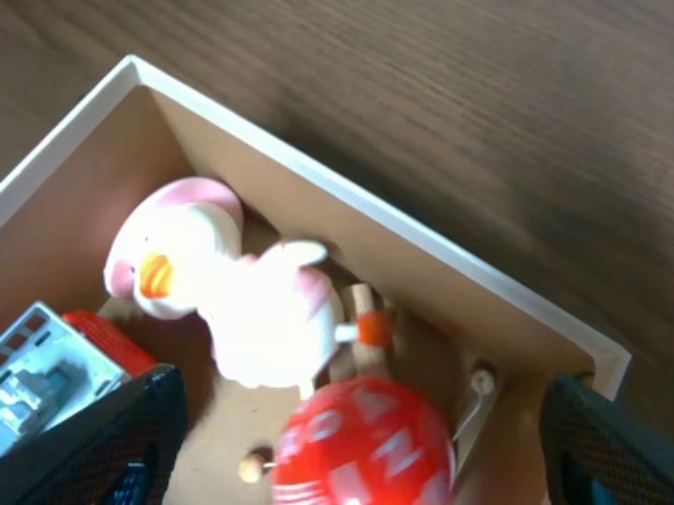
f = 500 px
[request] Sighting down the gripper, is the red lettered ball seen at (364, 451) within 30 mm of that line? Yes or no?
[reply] No
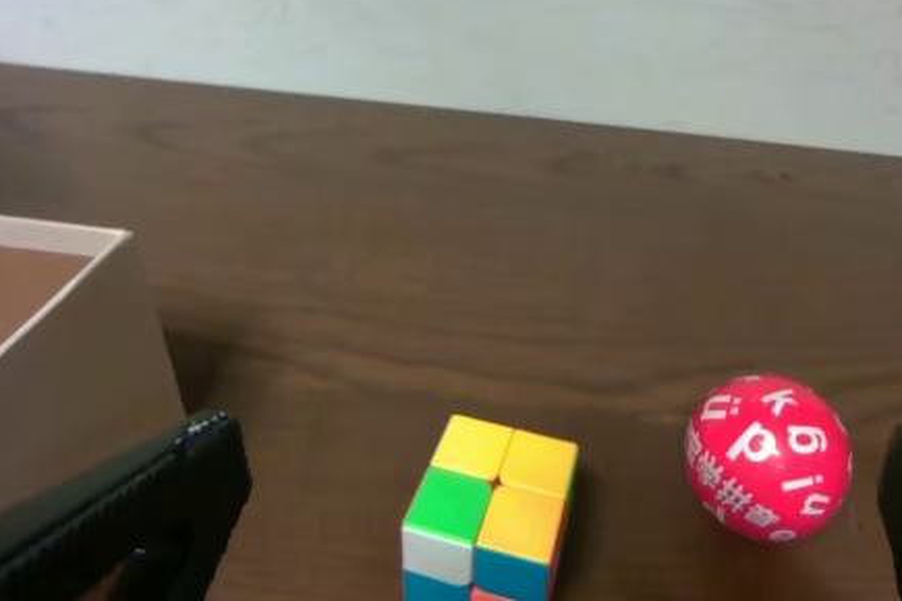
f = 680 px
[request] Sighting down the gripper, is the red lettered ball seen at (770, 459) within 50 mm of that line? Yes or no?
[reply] No
